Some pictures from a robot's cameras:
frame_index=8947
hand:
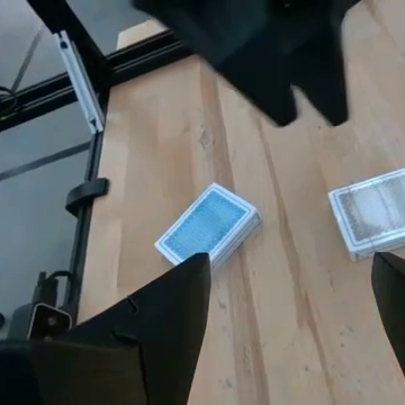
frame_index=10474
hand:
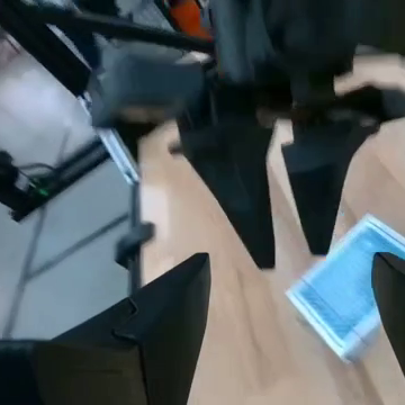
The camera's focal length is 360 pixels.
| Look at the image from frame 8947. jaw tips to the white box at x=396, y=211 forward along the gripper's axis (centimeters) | 18.6 |
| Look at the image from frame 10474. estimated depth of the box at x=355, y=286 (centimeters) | 25.6 |
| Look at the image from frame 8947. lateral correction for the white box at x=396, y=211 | right |
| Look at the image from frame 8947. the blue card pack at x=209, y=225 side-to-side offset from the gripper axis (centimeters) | 5.6 left |
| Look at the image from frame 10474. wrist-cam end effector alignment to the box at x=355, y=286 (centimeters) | 6.0 right, 8.8 down |
